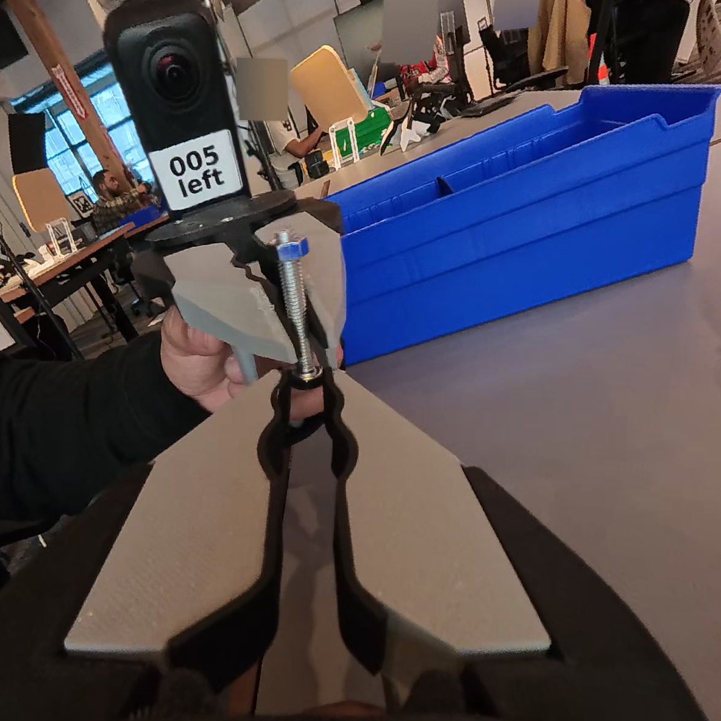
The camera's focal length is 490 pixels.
The point at 324,280 appears at a camera distance of 155 millimeters.
Straight-line distance, the point at 628,10 to the point at 310,504: 4731 millimeters.
In camera coordinates, the point at 377,339 has a depth of 396 millimeters.
